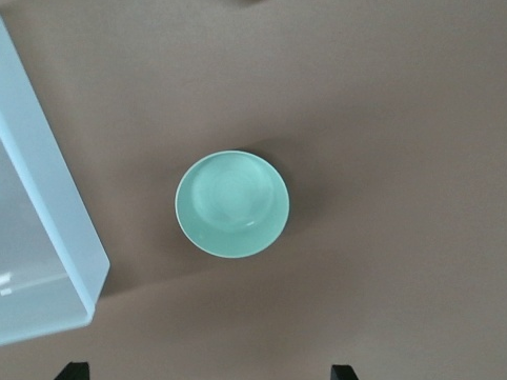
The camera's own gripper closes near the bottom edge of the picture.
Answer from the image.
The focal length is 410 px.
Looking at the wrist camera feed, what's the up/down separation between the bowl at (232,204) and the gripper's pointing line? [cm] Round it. up by 5 centimetres
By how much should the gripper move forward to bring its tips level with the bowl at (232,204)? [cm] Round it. approx. 32 centimetres
